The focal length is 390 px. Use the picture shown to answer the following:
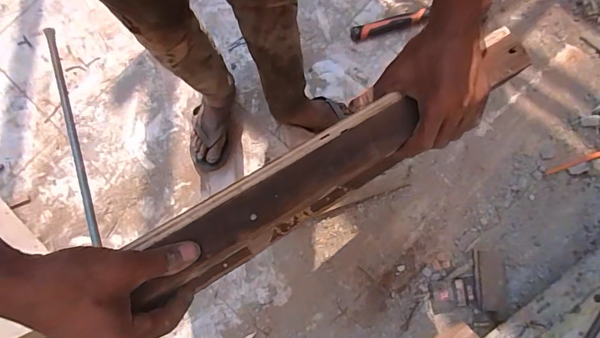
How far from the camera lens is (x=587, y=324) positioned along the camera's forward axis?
2.651ft

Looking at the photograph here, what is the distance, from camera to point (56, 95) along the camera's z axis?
46.20 inches

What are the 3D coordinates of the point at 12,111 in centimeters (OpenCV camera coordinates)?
(-84.2, -16.9, 117.3)

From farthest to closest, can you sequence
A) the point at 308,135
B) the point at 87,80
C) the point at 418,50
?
the point at 87,80
the point at 308,135
the point at 418,50

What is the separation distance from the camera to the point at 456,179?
0.992 meters

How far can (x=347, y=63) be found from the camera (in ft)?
3.568

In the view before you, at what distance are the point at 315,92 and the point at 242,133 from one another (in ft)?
0.755

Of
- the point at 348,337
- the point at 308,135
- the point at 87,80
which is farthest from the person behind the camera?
the point at 87,80

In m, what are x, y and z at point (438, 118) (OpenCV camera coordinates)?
(0.137, -0.049, 0.384)

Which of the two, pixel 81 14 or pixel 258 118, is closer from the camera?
pixel 258 118

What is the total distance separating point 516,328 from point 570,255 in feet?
0.912

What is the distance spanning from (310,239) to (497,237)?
461 millimetres

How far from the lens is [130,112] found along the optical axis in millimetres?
1136

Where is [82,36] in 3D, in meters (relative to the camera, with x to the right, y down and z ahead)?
(-0.653, -0.398, 1.202)

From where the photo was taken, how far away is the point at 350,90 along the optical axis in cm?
107.1

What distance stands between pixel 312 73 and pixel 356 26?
0.566ft

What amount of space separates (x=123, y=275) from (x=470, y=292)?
83.4 centimetres

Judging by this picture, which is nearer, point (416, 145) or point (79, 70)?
point (416, 145)

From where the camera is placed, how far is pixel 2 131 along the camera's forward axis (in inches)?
45.46

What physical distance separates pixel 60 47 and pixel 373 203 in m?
1.029

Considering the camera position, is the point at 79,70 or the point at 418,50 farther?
the point at 79,70

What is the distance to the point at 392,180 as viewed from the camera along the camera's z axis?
3.203 ft

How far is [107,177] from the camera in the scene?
3.606 feet
